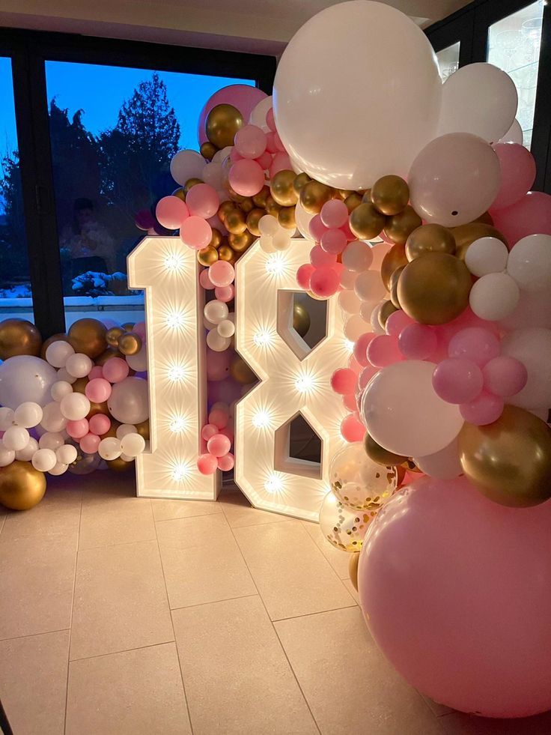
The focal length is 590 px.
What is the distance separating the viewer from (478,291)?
1.25 meters

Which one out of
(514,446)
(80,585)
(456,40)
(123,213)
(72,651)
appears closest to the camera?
(514,446)

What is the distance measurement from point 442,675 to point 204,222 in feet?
5.66

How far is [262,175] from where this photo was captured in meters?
2.11

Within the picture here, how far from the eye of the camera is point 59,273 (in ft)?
9.62

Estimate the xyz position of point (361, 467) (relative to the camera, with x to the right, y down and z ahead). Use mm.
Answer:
(280, 325, 1898)

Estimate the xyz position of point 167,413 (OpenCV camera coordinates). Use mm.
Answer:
(-497, 210, 2693)

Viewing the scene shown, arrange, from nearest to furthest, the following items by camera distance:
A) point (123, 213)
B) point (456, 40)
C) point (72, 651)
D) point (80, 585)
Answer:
point (72, 651) → point (80, 585) → point (456, 40) → point (123, 213)

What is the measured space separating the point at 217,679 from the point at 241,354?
128 centimetres

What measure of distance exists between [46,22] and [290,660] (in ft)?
8.91

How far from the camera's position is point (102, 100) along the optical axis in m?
2.88

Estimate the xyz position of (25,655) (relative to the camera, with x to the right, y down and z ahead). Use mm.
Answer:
(-750, 861, 1757)

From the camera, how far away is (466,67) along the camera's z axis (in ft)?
4.93

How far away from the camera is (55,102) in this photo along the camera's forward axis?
111 inches

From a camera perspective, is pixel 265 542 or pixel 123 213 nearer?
pixel 265 542

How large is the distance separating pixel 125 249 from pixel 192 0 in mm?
1176

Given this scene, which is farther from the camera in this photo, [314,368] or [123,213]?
[123,213]

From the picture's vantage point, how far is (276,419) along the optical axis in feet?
8.29

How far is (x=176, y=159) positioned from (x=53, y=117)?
0.87 metres

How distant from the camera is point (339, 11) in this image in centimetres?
147

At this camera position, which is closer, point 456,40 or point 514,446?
point 514,446

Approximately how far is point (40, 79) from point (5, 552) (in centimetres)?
211

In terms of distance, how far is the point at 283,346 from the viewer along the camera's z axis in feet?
8.06
